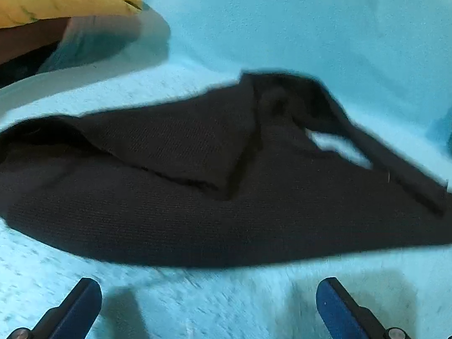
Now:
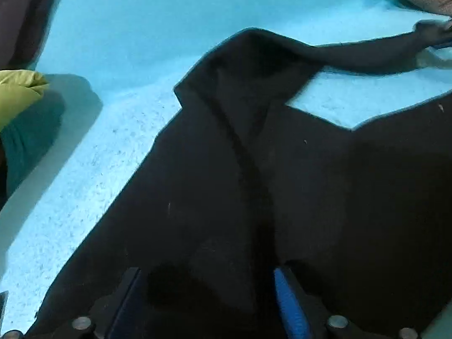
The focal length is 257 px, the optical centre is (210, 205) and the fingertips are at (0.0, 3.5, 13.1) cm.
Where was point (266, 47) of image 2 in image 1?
[316, 97]
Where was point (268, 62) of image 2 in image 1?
[312, 107]
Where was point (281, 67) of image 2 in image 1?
[318, 116]
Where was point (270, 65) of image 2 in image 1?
[311, 110]
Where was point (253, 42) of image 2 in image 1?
[312, 88]
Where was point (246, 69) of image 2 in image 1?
[295, 100]
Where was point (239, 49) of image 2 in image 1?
[300, 86]
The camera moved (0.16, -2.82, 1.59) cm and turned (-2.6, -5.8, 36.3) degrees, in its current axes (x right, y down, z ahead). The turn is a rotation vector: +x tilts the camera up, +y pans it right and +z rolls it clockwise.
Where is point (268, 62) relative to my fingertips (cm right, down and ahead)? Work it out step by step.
Match in image 1: (312, 107)
Lens distortion: too large to triangulate
Depth ≈ 25.5 cm
Right of the camera ≈ 6.7 cm
Down from the camera ≈ -16.3 cm
From the fingertips = (right, down, depth) - fingertips = (6.7, -16.3, 25.5) - (0.0, 3.5, 13.1) = (6.7, -19.8, 12.4) cm
If I closed now, would that point be between the fingertips? no
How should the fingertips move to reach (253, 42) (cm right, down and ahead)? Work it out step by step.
Match in image 1: (312, 88)
Lens distortion: too large to triangulate
Depth ≈ 24.9 cm
Right of the camera ≈ 5.0 cm
Down from the camera ≈ -18.7 cm
From the fingertips = (right, down, depth) - fingertips = (5.0, -18.7, 24.9) - (0.0, 3.5, 13.1) = (5.0, -22.2, 11.8) cm
If I closed now, would that point be between the fingertips? no
